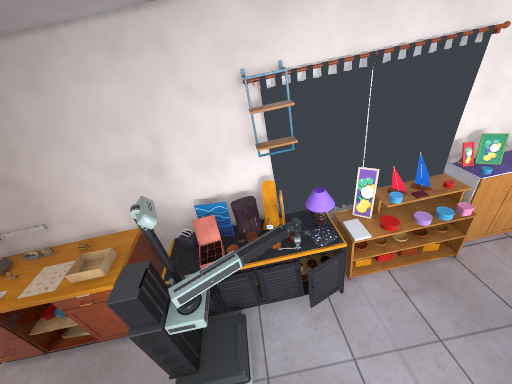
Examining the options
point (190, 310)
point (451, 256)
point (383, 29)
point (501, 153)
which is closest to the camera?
point (190, 310)

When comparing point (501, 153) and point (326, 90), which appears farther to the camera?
point (501, 153)

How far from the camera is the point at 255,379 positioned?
5.595 feet

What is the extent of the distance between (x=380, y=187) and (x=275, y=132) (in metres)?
1.218

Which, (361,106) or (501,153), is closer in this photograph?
(361,106)

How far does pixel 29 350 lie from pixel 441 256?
405.3 centimetres

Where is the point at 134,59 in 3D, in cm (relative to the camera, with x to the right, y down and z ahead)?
(-81.7, -89.1, 146.4)

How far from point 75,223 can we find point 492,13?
381.5cm

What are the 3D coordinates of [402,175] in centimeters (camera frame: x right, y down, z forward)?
(144.6, -16.3, 214.8)

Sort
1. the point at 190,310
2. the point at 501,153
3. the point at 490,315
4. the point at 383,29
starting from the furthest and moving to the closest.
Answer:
the point at 501,153, the point at 490,315, the point at 383,29, the point at 190,310

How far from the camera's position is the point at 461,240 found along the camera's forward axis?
2115mm

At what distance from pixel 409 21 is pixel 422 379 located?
2.524 meters

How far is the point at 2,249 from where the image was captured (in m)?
2.150

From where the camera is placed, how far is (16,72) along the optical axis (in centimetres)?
142.8

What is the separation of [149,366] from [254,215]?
161.7cm

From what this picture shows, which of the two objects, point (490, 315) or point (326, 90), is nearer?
point (326, 90)

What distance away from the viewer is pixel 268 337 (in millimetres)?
1934

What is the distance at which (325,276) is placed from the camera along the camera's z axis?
182.6 centimetres

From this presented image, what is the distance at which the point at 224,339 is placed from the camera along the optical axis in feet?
5.688

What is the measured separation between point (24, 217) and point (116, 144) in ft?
3.942

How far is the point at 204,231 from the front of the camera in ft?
6.366

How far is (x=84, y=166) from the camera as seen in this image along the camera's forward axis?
180.8 cm

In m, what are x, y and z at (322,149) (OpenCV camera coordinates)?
(0.585, -0.374, 1.914)
